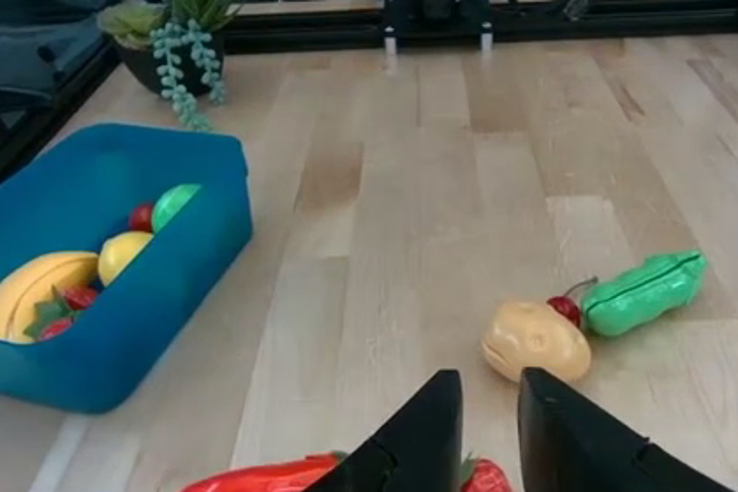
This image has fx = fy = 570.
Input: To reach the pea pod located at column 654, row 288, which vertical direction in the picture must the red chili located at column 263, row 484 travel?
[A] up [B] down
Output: [A]
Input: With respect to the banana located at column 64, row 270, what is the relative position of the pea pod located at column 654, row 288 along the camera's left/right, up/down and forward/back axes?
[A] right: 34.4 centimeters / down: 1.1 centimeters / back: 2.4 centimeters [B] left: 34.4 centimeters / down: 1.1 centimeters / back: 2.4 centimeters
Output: [A]
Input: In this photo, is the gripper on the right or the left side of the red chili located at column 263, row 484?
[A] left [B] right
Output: [B]
